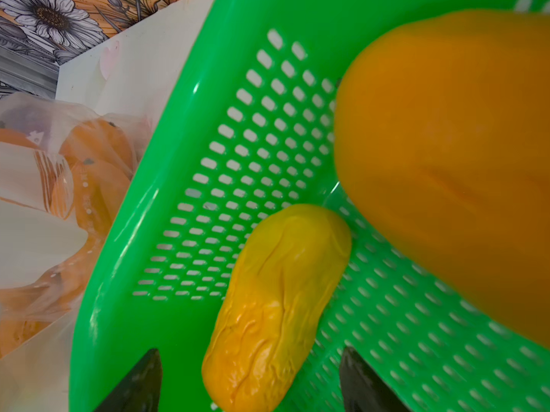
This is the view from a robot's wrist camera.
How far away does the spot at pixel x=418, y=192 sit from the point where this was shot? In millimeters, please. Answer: About 85 mm.
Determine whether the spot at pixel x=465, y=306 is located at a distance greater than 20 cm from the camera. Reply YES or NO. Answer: NO
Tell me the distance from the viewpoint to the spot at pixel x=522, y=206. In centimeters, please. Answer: About 7.1 cm from the camera.
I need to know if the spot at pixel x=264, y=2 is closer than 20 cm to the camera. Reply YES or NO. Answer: YES
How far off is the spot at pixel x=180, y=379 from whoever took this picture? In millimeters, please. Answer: About 142 mm from the camera.
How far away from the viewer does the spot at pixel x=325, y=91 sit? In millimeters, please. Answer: About 123 mm.
